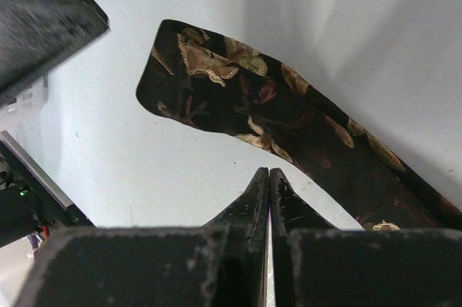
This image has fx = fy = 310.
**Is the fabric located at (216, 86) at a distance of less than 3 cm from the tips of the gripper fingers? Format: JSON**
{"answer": false}

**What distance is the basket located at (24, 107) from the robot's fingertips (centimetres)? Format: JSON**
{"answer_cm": 26.6}

